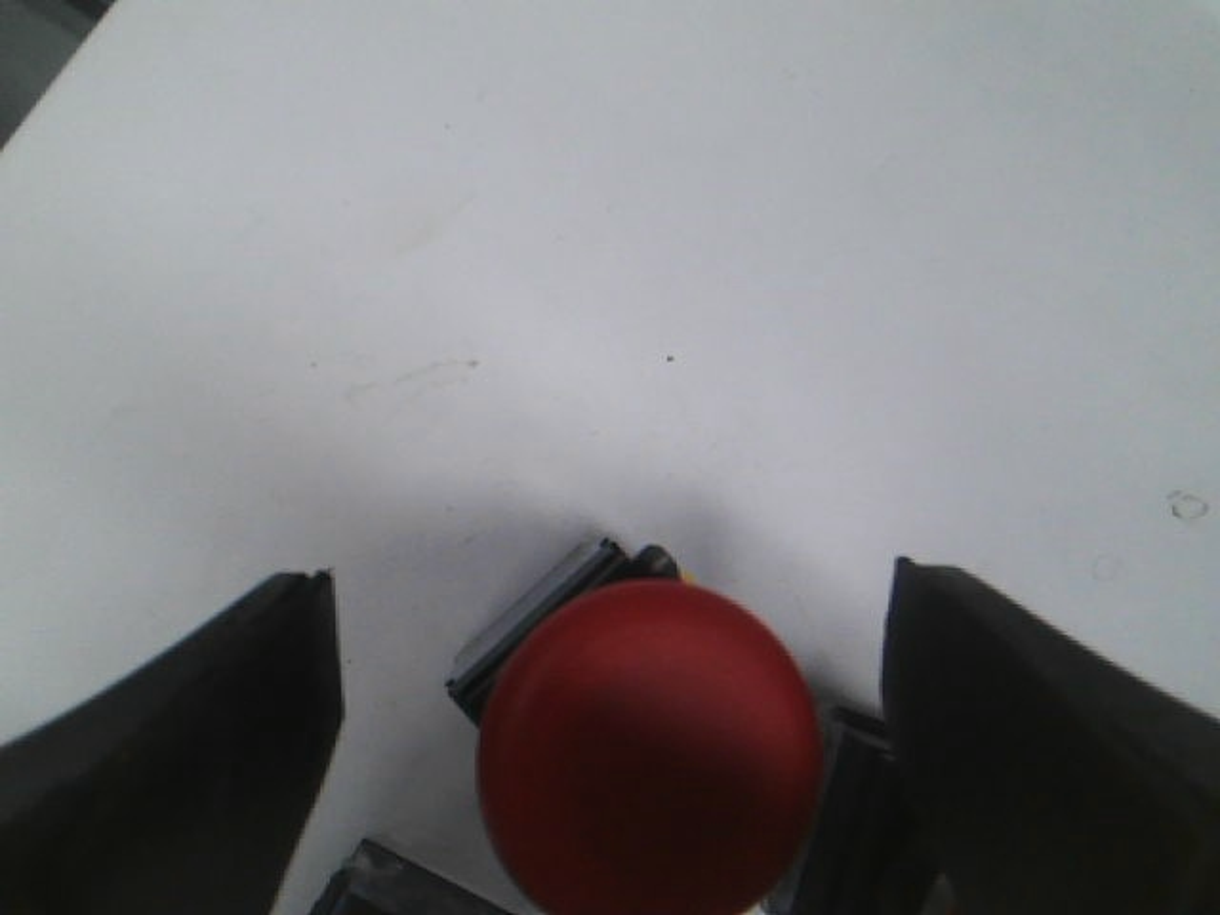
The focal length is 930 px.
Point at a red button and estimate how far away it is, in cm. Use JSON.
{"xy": [650, 748], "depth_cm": 10.2}
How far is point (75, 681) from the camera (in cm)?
16.2
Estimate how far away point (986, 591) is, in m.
0.104
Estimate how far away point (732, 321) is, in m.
0.189
